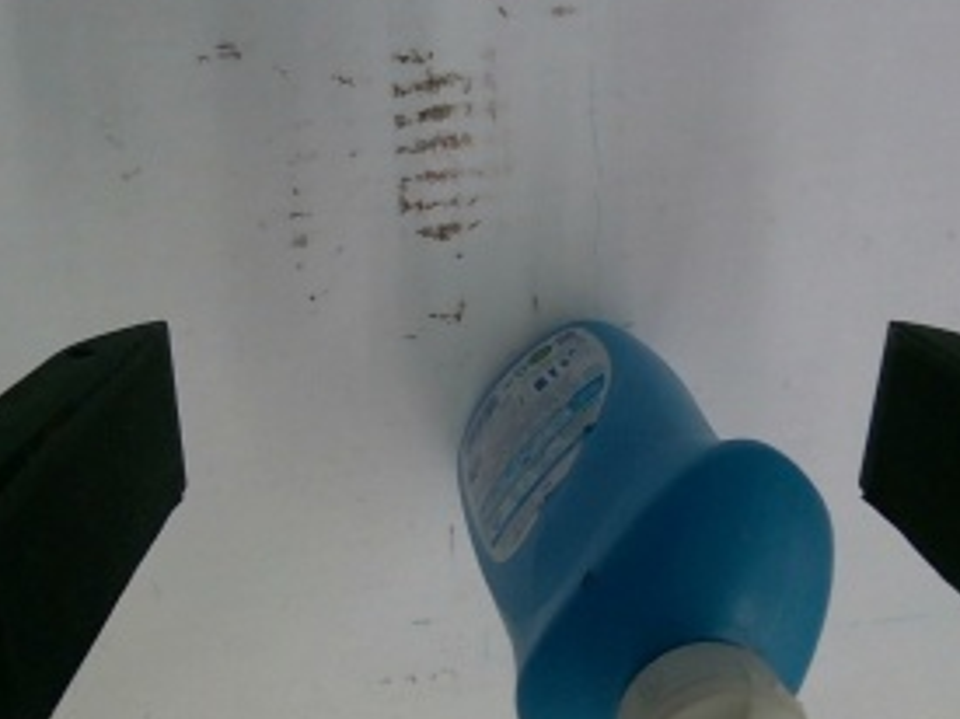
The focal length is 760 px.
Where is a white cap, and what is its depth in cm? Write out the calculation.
Location: (706, 685)
Endpoints: (630, 685), (780, 685)
Apparent size = 780 - 630 = 150 px
Real size ≈ 2.5 cm
Depth = focal length * real size / apparent size = 760 * 2.5 / 150 = 12.7 cm
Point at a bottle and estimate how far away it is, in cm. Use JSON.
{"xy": [651, 535], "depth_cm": 15.4}
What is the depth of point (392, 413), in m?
0.310
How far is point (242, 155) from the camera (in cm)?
28.8
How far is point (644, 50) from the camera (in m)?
0.291
